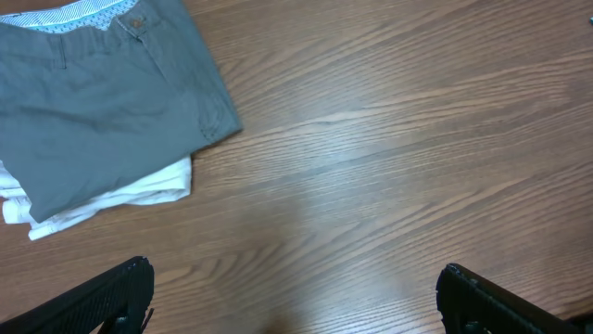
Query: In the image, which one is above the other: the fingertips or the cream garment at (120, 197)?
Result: In the image, the cream garment at (120, 197) is above the fingertips.
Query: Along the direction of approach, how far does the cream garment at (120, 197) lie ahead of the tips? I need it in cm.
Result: The cream garment at (120, 197): 27.3cm.
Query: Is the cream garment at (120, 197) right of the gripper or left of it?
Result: Confirmed: left.
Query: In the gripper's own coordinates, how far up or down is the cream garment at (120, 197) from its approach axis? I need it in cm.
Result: Go 14.1cm down.
